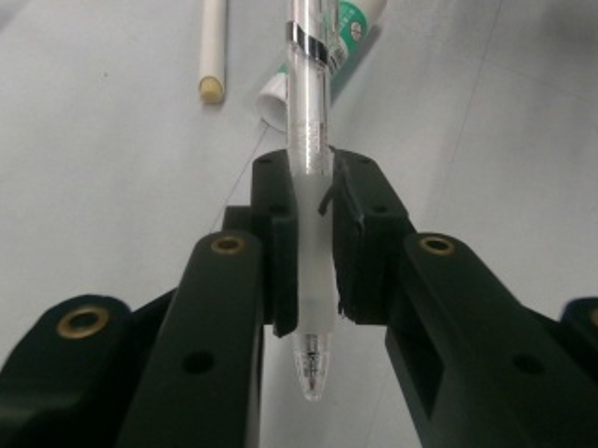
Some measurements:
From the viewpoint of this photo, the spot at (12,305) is 6 inches away.
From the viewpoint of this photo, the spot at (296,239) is 3 inches away.
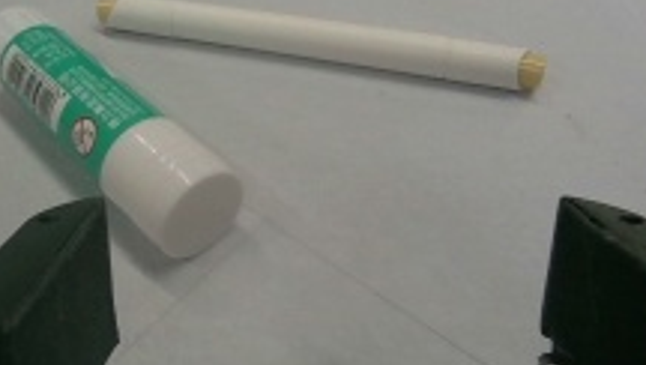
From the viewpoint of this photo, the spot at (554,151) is 8 inches away.
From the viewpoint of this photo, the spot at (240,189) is 6 inches away.
